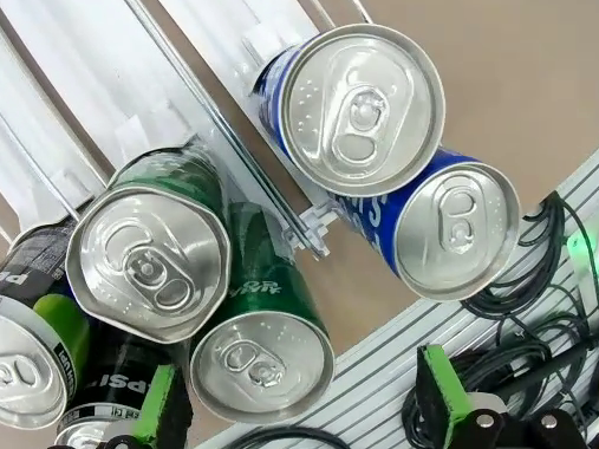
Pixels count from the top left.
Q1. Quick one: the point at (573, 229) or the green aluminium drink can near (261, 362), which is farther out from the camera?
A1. point at (573, 229)

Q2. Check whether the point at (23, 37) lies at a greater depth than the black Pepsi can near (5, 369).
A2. Yes

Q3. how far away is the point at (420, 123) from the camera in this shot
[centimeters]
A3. 12.1

